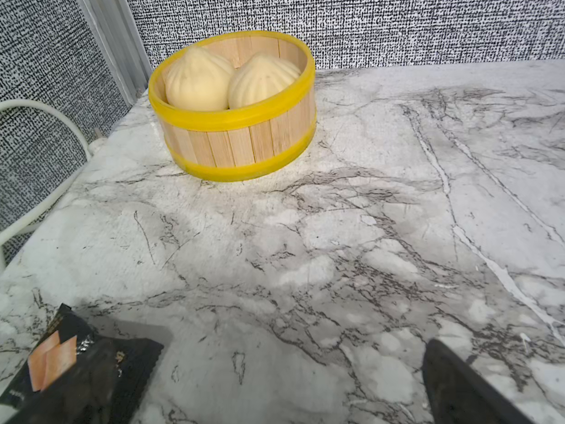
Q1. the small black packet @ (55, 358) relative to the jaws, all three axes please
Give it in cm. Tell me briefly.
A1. Go 11 centimetres to the left, 7 centimetres down and 5 centimetres forward.

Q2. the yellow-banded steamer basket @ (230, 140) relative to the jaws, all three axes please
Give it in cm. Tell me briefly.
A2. Go 2 centimetres to the left, 0 centimetres up and 17 centimetres forward.

